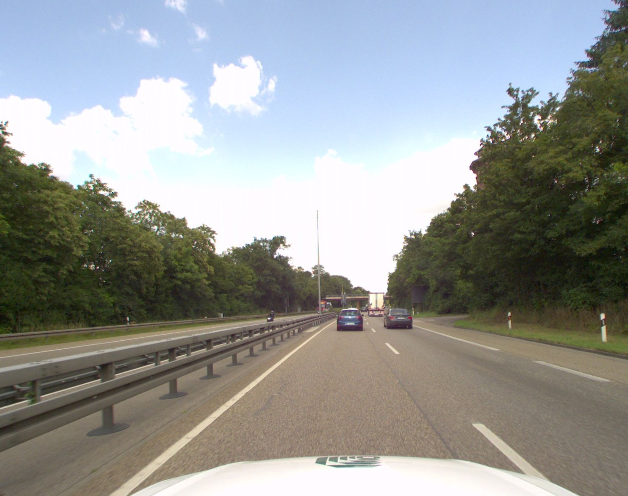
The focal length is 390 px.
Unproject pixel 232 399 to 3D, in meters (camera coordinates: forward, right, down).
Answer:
(6.47, -1.37, 2.53)

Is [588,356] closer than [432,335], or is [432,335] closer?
[588,356]

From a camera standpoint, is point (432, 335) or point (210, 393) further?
point (432, 335)

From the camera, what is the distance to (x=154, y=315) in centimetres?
4147

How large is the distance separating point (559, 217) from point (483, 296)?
48.0 ft

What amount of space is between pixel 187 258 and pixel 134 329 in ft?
46.7

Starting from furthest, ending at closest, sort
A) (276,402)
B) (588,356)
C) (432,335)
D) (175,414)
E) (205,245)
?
(205,245), (432,335), (588,356), (276,402), (175,414)

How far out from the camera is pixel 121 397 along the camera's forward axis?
4963 mm

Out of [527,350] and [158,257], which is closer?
[527,350]

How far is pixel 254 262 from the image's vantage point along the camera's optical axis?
7869cm

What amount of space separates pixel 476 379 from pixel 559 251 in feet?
55.2

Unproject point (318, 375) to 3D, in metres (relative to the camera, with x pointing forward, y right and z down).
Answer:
(8.60, 0.11, 2.85)

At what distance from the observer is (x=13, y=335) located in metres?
20.7

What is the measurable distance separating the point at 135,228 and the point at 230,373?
1179 inches

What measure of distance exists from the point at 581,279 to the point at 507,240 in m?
4.22

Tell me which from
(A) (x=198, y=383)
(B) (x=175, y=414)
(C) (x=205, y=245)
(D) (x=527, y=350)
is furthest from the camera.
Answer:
(C) (x=205, y=245)

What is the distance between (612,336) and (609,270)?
13.9 ft

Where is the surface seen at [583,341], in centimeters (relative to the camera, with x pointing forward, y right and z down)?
(1353, 995, 336)

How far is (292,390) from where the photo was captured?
712 centimetres

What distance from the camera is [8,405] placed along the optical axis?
6.17 meters

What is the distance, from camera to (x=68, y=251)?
27.1 m

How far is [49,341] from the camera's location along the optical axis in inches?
917

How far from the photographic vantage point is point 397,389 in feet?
22.9
